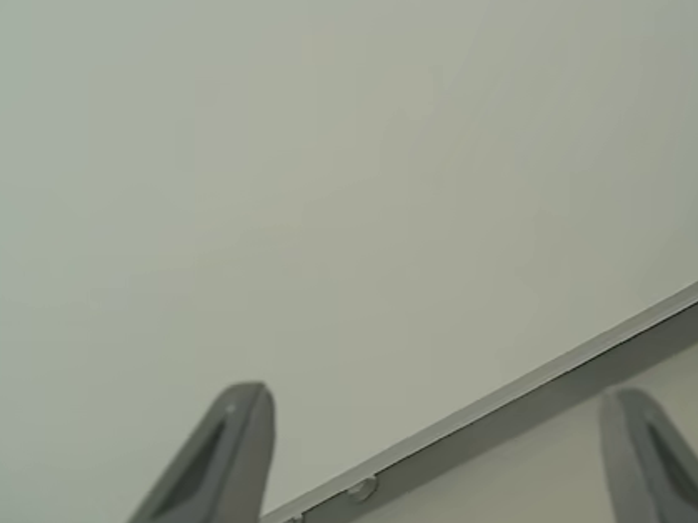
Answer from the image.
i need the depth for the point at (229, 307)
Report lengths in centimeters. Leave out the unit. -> 75.7
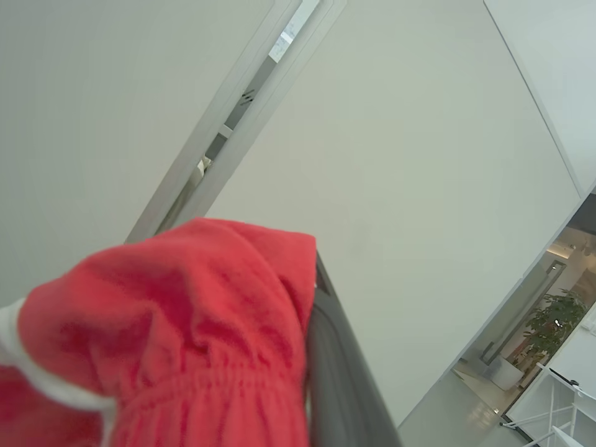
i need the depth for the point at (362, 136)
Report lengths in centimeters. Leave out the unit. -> 57.7
